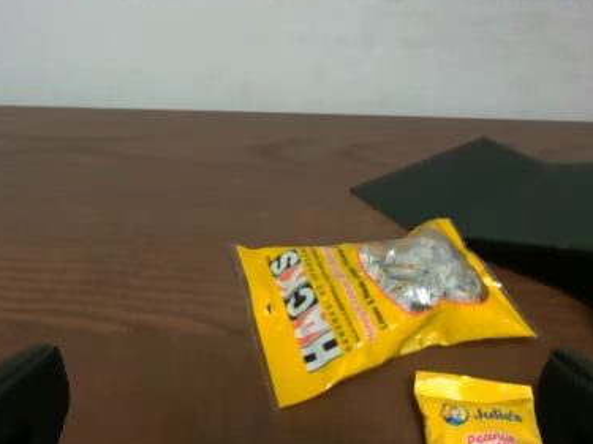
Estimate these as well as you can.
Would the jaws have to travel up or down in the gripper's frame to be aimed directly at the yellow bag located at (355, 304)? down
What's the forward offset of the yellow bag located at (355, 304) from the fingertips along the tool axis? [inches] 6.7
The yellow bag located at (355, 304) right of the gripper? yes
